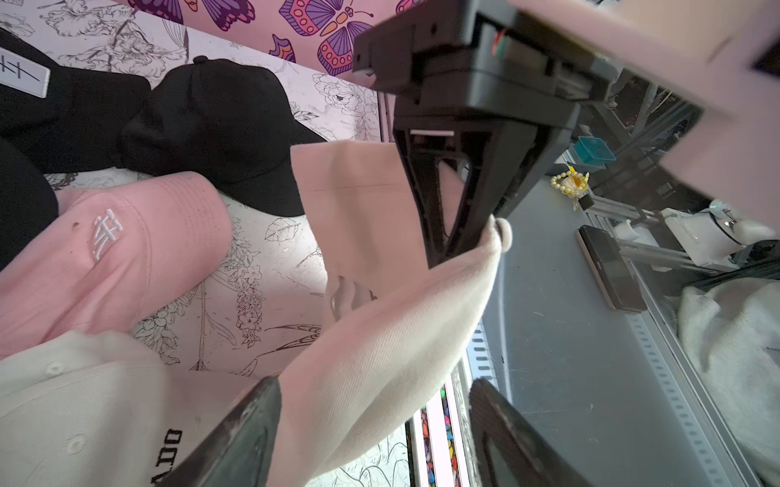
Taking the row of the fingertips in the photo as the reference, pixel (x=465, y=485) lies below it.
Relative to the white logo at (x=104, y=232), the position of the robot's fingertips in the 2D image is lower.
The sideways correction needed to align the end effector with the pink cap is 0.218 m to the left.
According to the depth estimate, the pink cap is 0.248 m from the camera.
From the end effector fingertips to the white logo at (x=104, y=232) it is 0.296 m.
